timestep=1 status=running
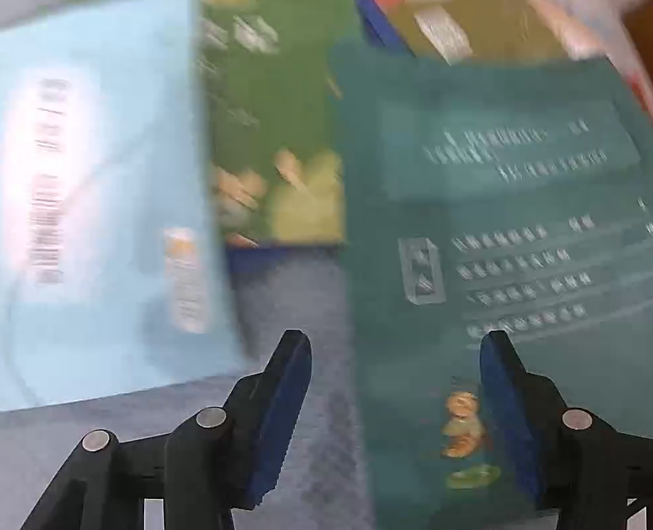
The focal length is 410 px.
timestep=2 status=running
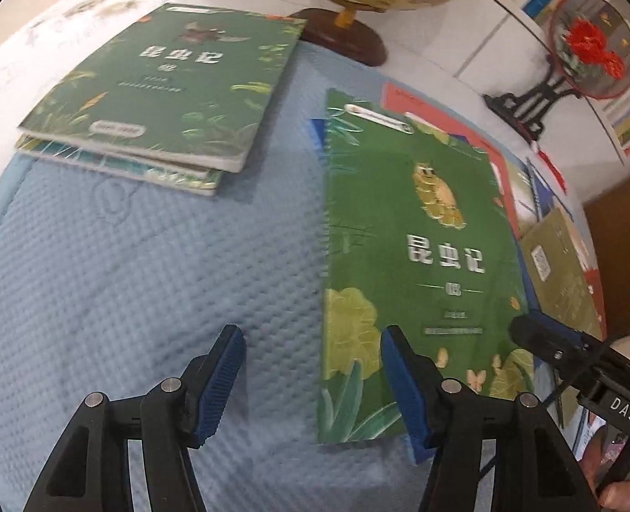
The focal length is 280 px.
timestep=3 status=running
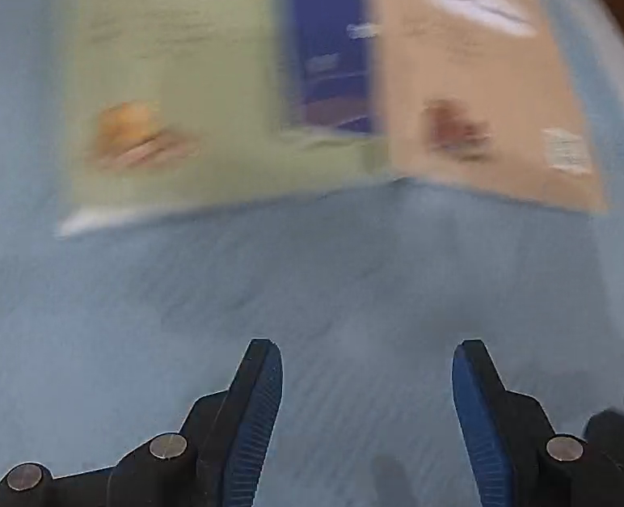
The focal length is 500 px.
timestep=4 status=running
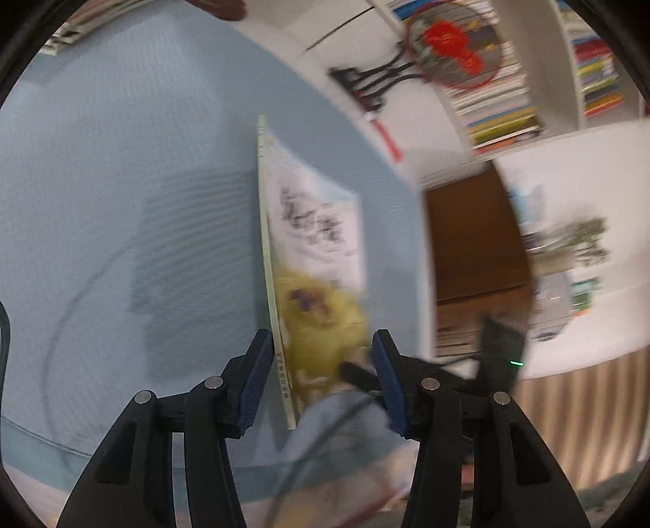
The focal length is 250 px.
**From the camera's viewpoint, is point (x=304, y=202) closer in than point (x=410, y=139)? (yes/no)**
Yes

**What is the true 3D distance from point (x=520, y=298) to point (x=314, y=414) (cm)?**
Approximately 51.2 cm

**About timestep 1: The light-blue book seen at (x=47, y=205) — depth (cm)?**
Approximately 12.5 cm

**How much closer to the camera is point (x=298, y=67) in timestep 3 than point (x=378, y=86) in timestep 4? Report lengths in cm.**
15.0 cm

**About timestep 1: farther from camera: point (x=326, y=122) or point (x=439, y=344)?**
Point (x=326, y=122)

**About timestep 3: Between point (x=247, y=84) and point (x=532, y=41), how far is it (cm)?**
Approximately 23.0 cm

